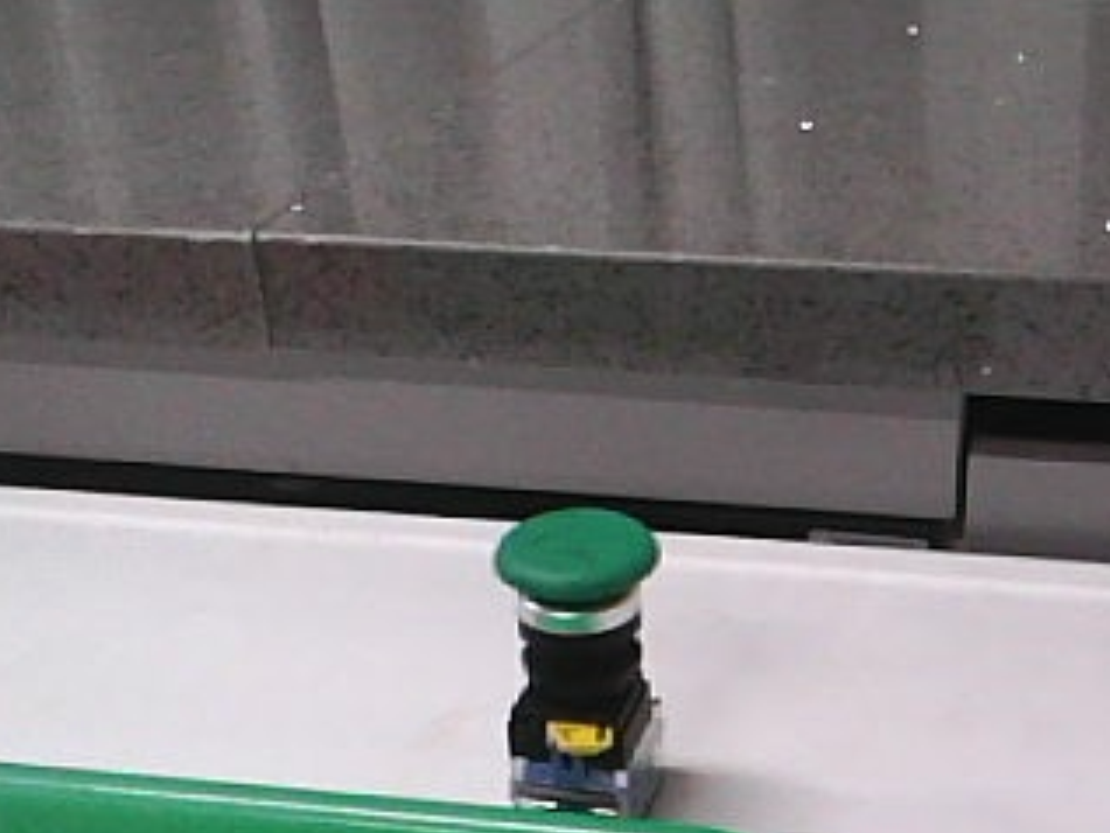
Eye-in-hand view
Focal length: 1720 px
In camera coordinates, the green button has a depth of 39.7 cm.
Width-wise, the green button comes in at 3.6 cm.
